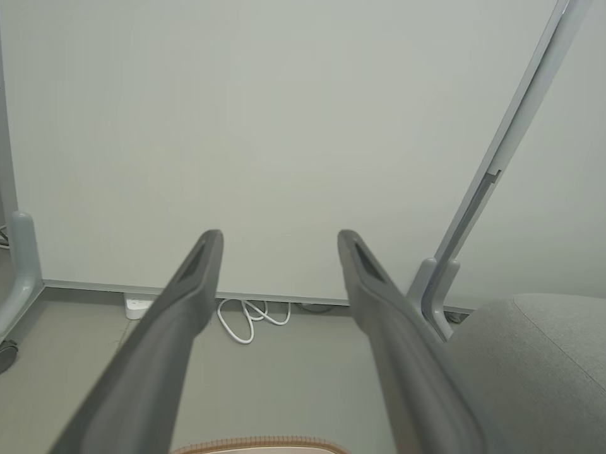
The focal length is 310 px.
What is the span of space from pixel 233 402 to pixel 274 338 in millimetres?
193

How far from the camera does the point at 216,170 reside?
612 millimetres

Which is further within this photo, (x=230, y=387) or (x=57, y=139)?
(x=230, y=387)

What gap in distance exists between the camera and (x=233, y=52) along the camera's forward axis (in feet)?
1.700

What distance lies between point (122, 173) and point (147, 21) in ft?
0.894

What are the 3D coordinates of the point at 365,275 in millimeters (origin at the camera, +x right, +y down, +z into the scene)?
(17, 13, 83)

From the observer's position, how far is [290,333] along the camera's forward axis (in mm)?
809

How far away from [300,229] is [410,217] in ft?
0.904

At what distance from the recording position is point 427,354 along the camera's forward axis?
0.062 meters

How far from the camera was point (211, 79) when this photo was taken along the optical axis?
531 mm

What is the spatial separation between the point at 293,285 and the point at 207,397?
31.5cm

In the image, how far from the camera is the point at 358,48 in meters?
0.555

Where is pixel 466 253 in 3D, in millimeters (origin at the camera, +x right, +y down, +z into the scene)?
(453, 72, 867)

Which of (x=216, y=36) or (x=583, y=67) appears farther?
(x=583, y=67)

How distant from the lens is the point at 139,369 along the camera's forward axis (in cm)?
6.0

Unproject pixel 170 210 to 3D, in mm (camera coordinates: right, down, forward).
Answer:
(-278, -35, 634)

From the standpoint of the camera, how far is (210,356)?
69.1cm

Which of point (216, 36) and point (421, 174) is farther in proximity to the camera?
point (421, 174)

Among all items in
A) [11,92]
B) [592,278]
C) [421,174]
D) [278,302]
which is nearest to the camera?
[11,92]

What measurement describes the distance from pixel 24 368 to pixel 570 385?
0.915 metres

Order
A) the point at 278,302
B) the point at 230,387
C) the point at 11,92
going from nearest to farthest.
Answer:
the point at 11,92 → the point at 230,387 → the point at 278,302

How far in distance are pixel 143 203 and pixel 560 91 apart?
3.076 ft

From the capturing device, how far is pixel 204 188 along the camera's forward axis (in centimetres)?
62.5
